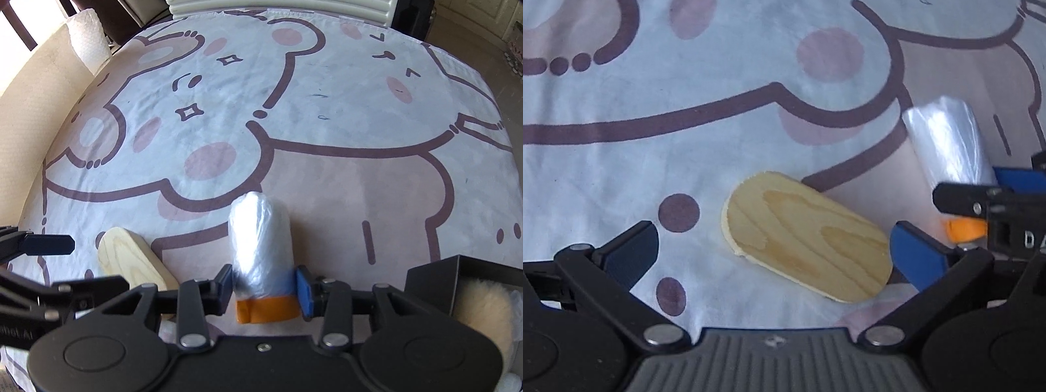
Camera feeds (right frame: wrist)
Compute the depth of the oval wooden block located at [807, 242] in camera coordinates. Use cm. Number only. 17.3
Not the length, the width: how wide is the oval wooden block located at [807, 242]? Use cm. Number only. 4.4
